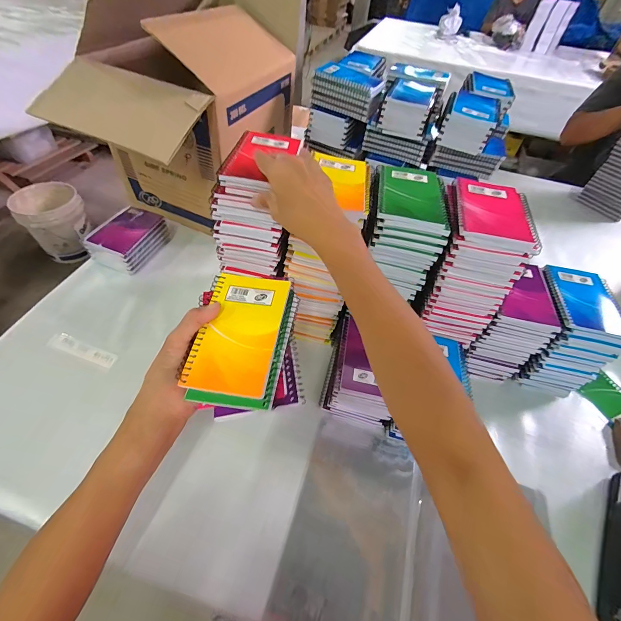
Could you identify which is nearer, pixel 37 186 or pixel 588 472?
pixel 588 472

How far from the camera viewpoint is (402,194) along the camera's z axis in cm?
40.9

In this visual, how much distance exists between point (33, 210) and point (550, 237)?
2.310m

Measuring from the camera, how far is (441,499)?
23.8 centimetres

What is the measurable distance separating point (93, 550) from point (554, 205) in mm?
1249

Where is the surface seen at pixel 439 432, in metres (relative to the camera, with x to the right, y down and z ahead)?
(0.104, 0.098, 0.255)

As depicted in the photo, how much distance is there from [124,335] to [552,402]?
2.496ft

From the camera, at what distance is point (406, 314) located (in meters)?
0.287

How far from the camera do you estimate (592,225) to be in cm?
92.6

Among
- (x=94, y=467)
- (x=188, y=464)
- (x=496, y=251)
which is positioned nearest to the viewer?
(x=94, y=467)

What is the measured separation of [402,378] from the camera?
28.2cm

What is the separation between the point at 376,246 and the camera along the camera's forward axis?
409mm

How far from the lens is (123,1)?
532mm

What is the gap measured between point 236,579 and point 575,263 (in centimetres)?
95.7

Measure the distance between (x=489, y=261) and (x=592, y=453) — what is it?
37.5 centimetres

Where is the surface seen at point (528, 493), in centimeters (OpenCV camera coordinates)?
(30.3, 25.5, 44.0)

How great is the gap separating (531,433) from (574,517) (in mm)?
112

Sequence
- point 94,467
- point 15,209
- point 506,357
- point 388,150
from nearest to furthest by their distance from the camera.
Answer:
1. point 94,467
2. point 506,357
3. point 388,150
4. point 15,209

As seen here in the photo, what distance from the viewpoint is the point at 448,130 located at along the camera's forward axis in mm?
612

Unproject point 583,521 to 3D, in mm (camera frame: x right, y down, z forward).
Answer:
(375, 291, 435)

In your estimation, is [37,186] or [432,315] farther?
[37,186]

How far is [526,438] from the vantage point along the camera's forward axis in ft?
1.650

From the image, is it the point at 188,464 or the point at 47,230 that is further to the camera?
the point at 47,230
